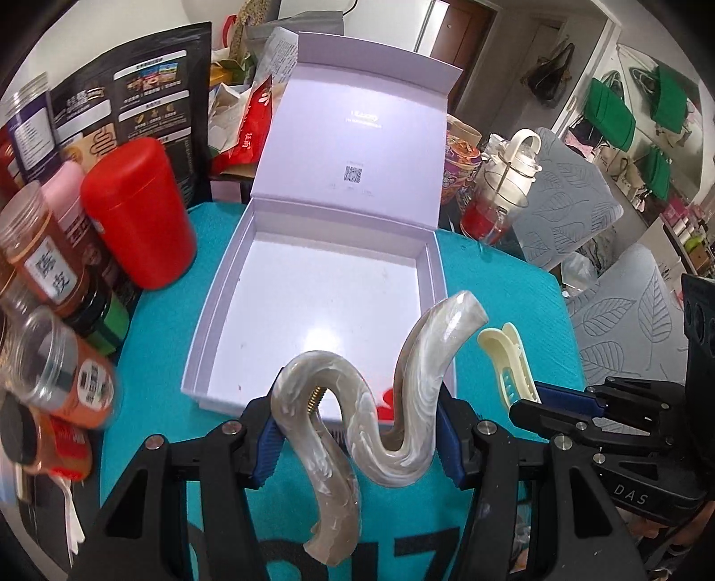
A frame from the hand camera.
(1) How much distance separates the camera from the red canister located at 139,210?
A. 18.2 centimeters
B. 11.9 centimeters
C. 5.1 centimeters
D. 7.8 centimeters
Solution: A
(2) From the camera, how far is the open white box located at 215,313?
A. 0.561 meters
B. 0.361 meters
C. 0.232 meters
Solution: C
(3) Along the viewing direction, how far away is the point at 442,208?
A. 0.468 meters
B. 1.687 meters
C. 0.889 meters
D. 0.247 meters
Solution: A
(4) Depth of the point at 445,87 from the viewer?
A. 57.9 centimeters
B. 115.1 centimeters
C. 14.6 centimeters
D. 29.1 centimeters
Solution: D
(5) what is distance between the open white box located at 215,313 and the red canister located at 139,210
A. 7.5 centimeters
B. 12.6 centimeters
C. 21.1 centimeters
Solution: B
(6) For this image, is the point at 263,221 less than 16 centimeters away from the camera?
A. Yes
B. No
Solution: B
